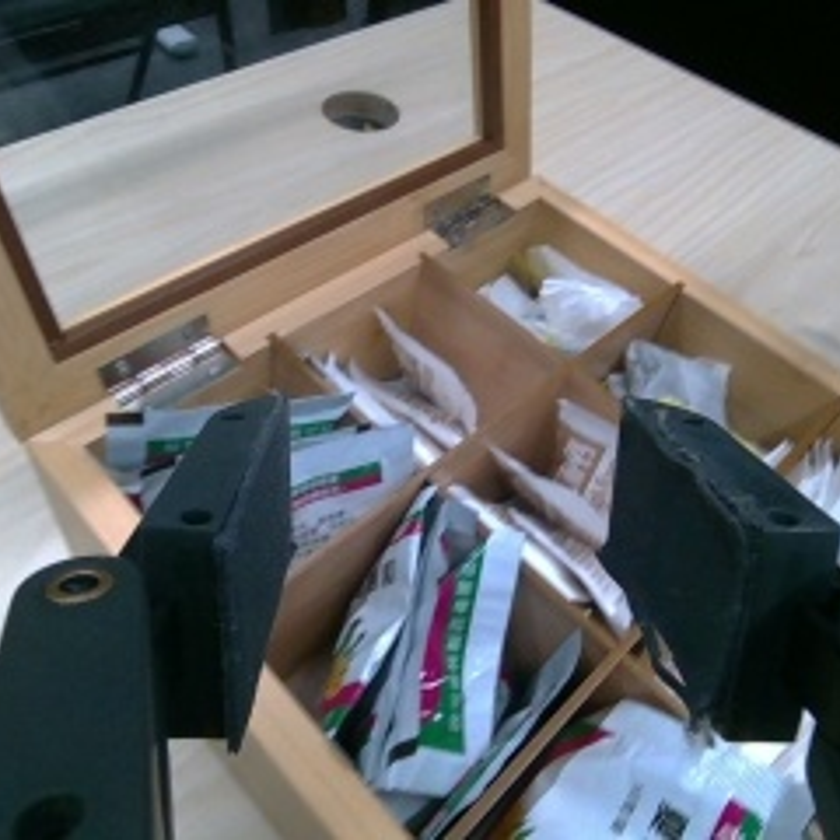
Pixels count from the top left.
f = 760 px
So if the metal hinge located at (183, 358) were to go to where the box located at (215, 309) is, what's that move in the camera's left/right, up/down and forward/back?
Right: 0.009 m, up: 0.016 m and forward: 0.005 m

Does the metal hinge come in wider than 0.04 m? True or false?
False

